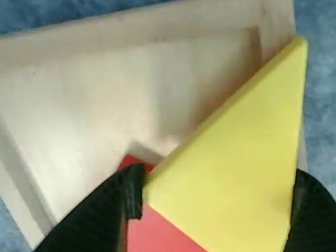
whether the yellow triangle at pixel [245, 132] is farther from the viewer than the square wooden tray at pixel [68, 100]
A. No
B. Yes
A. No
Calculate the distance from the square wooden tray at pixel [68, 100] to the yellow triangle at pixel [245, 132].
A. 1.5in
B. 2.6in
B. 2.6in
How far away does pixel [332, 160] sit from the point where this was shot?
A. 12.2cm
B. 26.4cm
A. 12.2cm
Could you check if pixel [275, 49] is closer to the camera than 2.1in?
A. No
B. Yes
A. No
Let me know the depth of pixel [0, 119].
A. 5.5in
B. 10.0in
A. 5.5in
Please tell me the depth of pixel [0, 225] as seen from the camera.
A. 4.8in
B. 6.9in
B. 6.9in
